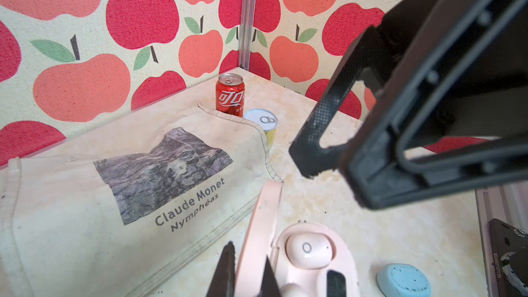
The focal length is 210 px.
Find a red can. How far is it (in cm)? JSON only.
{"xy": [229, 86], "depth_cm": 44.9}
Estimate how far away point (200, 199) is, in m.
0.296
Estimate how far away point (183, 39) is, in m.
0.627
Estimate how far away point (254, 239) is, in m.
0.083
